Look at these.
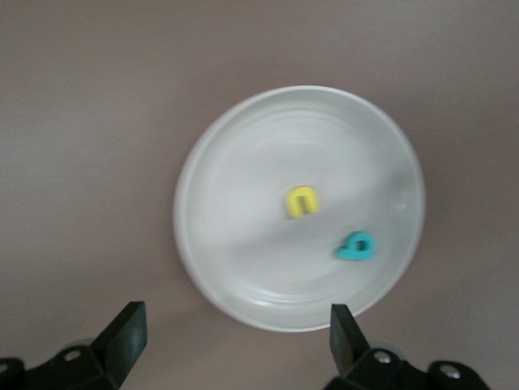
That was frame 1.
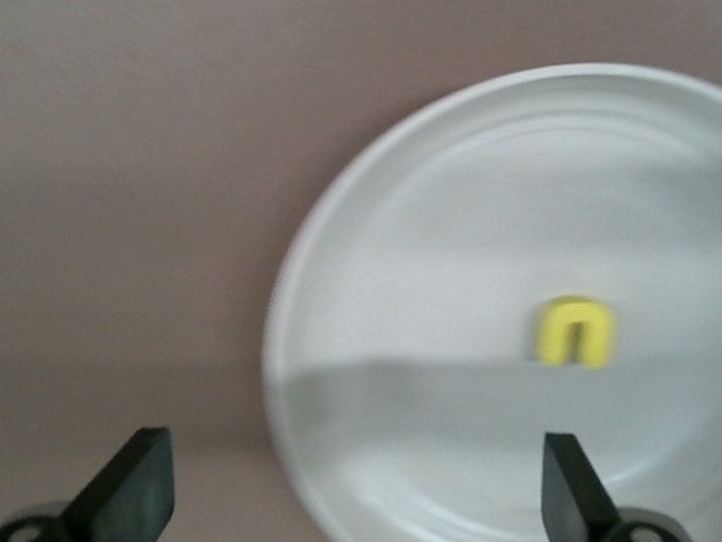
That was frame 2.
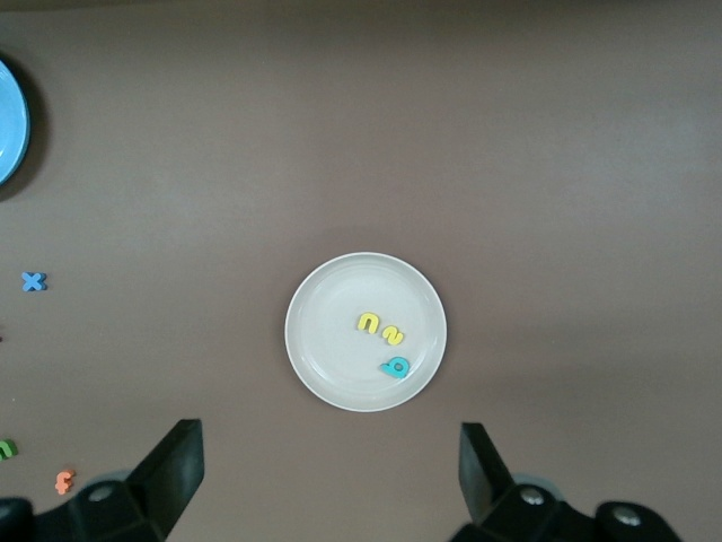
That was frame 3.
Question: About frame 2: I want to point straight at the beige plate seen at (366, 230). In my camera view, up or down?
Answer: up

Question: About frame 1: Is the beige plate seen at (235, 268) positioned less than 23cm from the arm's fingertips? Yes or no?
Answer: Yes

